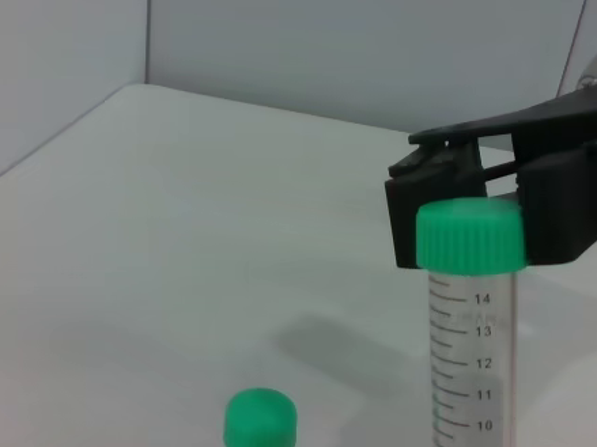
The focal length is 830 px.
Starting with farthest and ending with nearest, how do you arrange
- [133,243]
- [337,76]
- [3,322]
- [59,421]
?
[337,76], [133,243], [3,322], [59,421]

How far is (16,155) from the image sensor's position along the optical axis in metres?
0.574

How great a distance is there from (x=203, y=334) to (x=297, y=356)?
52 mm

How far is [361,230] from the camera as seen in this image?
22.50 inches

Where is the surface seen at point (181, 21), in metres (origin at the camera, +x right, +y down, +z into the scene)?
(-0.103, -0.179, 0.732)

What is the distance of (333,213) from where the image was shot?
58.8 cm

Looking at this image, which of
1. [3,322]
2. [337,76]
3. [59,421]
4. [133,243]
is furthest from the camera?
[337,76]

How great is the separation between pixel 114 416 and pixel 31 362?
0.185 feet

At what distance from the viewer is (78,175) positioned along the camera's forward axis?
58.2 cm

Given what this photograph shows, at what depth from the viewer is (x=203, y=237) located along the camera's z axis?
0.535m

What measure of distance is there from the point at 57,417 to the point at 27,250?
0.145m

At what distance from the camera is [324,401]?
413 millimetres

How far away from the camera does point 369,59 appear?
0.718 metres

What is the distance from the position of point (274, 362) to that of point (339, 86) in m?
0.360

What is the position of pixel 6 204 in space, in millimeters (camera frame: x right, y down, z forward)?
(-189, -12, 533)

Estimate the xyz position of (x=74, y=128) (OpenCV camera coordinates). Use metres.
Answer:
(-0.175, -0.075, 0.644)

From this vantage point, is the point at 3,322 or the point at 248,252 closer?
the point at 3,322

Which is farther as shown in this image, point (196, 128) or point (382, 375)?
point (196, 128)

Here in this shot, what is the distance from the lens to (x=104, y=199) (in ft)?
1.834

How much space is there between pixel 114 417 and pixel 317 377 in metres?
0.106

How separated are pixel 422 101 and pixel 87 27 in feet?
0.944

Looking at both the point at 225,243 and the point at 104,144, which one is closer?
the point at 225,243

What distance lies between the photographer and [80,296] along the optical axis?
0.460 m
